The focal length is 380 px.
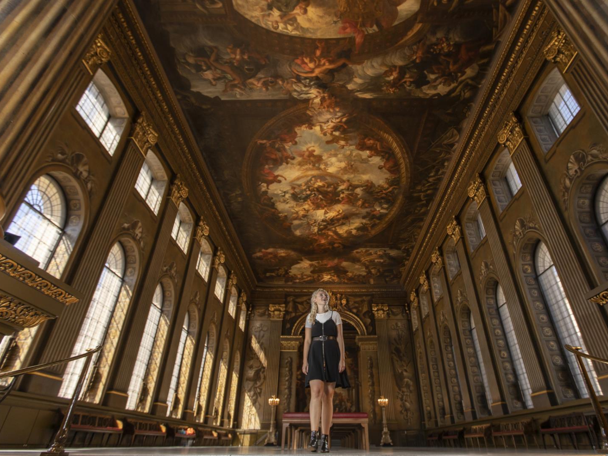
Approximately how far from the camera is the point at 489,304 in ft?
39.1

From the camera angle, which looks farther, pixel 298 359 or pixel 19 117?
pixel 298 359

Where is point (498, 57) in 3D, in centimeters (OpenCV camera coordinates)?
(526, -460, 980)

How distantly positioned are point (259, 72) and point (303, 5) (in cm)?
236

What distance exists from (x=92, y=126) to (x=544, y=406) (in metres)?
12.4

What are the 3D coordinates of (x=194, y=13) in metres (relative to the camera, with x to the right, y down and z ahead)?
(-2.68, -5.32, 9.58)

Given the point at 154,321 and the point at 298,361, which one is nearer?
the point at 154,321

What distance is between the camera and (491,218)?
36.8 feet

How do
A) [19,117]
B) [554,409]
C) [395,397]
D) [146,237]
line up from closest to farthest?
[19,117] → [554,409] → [146,237] → [395,397]

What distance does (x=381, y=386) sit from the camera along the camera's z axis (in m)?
20.2

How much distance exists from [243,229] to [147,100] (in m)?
8.75

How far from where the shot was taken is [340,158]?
14.3 meters

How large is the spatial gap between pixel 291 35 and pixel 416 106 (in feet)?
14.6

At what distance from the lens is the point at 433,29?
970 centimetres

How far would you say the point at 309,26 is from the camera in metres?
9.93

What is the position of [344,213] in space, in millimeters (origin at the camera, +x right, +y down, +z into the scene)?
(1909, -669, 17216)

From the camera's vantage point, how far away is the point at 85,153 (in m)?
8.55

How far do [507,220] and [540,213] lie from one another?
216 centimetres

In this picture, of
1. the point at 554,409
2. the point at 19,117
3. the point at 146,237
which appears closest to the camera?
the point at 19,117

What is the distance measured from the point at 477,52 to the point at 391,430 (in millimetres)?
17503

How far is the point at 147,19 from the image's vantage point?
9.69 meters

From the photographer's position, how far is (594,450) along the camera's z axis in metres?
5.98

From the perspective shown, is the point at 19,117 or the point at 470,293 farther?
the point at 470,293
